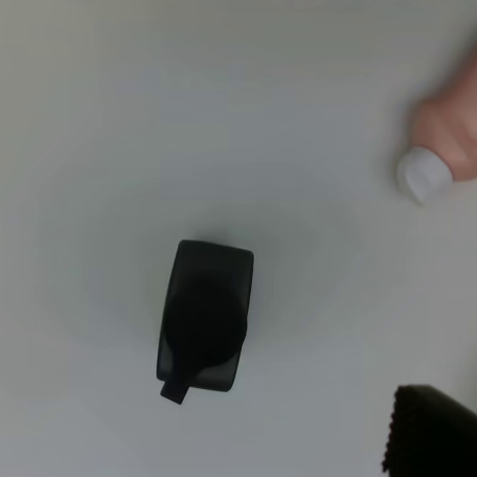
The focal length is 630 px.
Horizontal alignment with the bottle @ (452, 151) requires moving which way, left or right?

right

